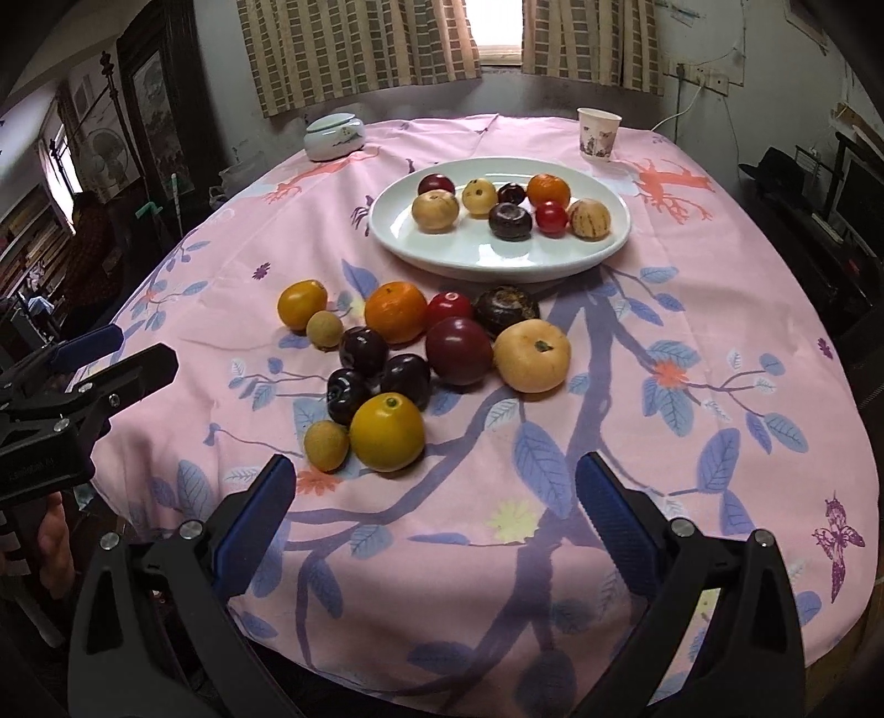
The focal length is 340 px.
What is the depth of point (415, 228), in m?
0.324
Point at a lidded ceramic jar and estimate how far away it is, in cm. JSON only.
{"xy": [335, 136], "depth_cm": 55.4}
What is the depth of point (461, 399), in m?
0.201
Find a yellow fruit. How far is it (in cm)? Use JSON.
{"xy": [387, 432], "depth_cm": 15.8}
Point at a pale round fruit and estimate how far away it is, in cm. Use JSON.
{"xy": [532, 355], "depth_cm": 18.2}
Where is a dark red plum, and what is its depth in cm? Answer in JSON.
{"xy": [459, 349], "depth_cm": 18.8}
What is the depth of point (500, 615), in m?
0.104
